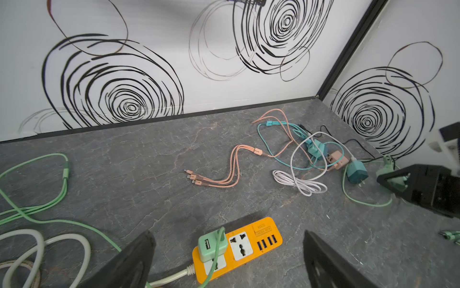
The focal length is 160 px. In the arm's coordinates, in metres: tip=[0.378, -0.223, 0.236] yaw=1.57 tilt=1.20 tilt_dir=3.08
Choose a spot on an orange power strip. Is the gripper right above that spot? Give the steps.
Orange power strip: pixel (261, 239)
Spot straight below the gripper: (206, 274)
Error right in the picture ~ 0.096 m
Error up in the picture ~ 0.051 m
Picture right, in the arm's axes = (cos(yaw), sin(yaw)) = (cos(1.57), sin(1.57)) = (0.001, 1.000)
Picture up, in the arm's axes = (-sin(yaw), cos(yaw)) = (-1.000, 0.001)
Move = error right * picture right + error up * picture up = 0.096 * (0.001, 1.000) + 0.051 * (-1.000, 0.001) = (-0.051, 0.096) m
New position = tip + move = (0.378, -0.223) + (-0.051, 0.096) = (0.327, -0.127) m
Distance to move = sqrt((-0.051)**2 + 0.096**2) = 0.109 m
Lined up (within 0.02 m)? 0.109 >= 0.02, so no
